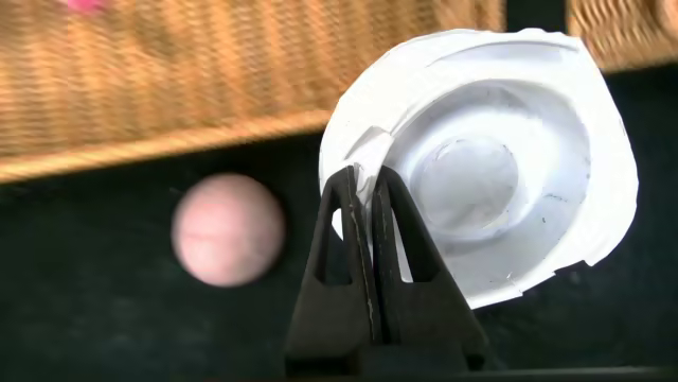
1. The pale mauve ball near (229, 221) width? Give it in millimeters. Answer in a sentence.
The true width of the pale mauve ball near (229, 221) is 67 millimeters.
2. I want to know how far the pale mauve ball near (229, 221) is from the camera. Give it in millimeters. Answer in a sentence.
The camera's distance to the pale mauve ball near (229, 221) comes out to 196 millimeters.
